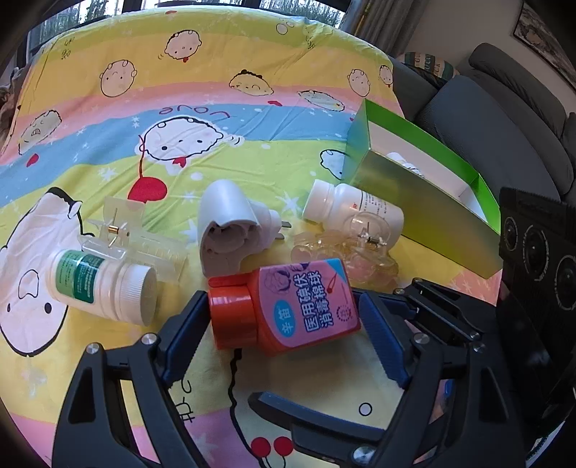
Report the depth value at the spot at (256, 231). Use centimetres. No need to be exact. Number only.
14

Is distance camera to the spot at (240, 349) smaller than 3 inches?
No

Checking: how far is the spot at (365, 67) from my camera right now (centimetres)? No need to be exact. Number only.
46

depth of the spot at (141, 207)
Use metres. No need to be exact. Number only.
0.11

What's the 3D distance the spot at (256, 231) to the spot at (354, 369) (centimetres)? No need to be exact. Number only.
12

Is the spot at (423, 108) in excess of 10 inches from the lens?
Yes

